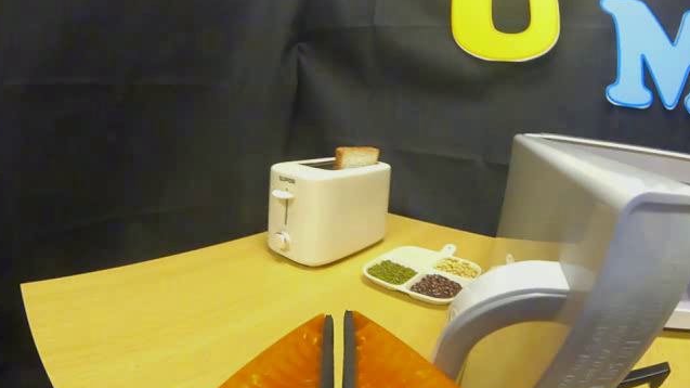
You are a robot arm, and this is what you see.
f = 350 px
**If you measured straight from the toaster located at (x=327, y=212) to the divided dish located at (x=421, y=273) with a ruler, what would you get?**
About 0.173 metres.

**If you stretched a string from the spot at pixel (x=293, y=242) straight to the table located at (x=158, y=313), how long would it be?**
About 0.238 metres.

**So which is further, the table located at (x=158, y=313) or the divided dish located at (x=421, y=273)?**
The divided dish.

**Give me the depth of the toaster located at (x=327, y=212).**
About 0.530 metres.

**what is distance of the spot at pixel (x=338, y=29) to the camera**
About 0.923 metres.

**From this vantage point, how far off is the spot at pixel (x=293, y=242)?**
About 0.536 metres.

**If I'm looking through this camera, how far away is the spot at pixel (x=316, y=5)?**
About 0.940 metres.

